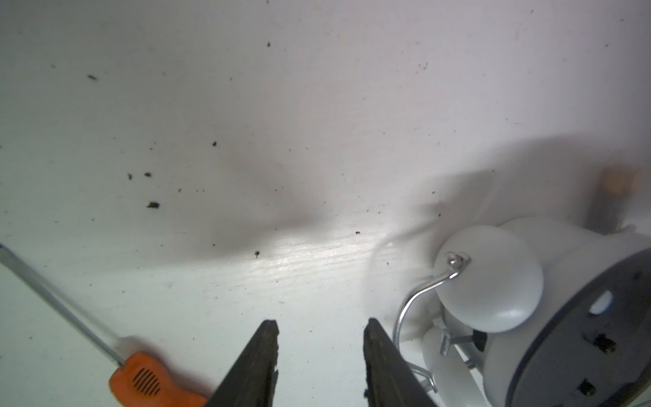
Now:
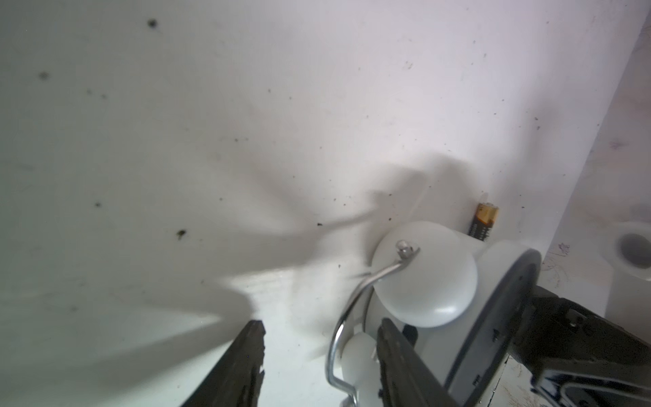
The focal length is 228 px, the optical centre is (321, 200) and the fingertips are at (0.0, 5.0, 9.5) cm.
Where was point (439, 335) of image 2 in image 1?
[506, 339]
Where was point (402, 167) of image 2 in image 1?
[455, 173]
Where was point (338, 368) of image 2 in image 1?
[419, 354]
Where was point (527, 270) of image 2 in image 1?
[646, 267]
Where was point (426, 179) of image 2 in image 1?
[497, 174]
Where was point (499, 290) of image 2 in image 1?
[582, 295]
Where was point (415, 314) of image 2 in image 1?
[478, 320]
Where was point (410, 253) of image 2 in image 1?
[461, 263]
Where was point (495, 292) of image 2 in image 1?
[576, 297]
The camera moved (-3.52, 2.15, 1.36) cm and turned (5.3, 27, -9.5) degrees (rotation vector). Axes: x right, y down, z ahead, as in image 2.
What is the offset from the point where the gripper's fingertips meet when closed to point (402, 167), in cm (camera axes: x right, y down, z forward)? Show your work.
Same point in image 1: (455, 173)
Lens distortion: small
Corrected for the turn = (455, 173) rotated by (-5.3, -27, 9.5) degrees = (335, 208)
Disparity in x = 335 - 402 = -67 px
Pixels from centre = 335 - 321 = 14 px
Depth = (focal length * move right - pixels from centre * move ahead) / disparity = (228 * (-3.52) - 14 * 1.36) / (-67) = (-802.56 - 19.04) / (-67) = -821.6 / (-67) = 12.3 cm
Right of the camera = (x - centre x) * depth / focal length = (402 - 321) * 12.3 / 228 = 4.4 cm
Down from the camera = (y - centre y) * depth / focal length = (167 - 200) * 12.3 / 228 = -1.8 cm
Offset = (right, down, depth) - fingertips = (4.4, -1.8, 12.3) - (0.0, 5.0, 9.5) = (4.4, -6.8, 2.8) cm
Would the fingertips close on that exact spot? no
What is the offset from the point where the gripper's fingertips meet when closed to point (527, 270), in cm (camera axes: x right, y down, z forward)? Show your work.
Same point in image 1: (646, 267)
Lens distortion: small, but non-square pixels can throw off triangulation
Depth by eye ≈ 12.5 cm
Right of the camera ≈ 11.3 cm
Down from the camera ≈ 3.6 cm
Offset = (right, down, depth) - fingertips = (11.3, 3.6, 12.5) - (0.0, 5.0, 9.5) = (11.3, -1.4, 3.0) cm
Would the fingertips close on that exact spot? no
